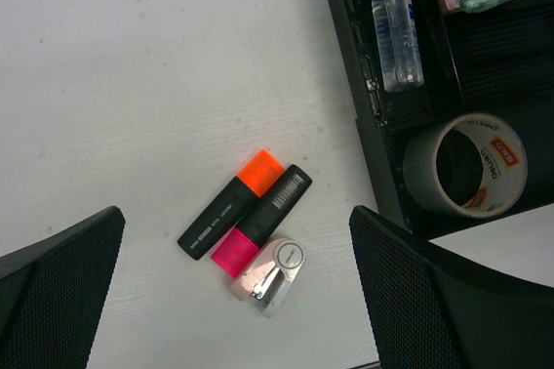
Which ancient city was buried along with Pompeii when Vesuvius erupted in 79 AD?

Herculaneum

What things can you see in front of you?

Two highlighters, a small stapler, a tape roll, a clear plastic item and a black box

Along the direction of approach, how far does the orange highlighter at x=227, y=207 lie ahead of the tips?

102 mm

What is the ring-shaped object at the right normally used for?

It's normally used for sticking or sealing things, such as packages.

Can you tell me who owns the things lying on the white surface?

No, I can't tell who owns them.

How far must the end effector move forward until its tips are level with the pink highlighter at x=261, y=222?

94 mm

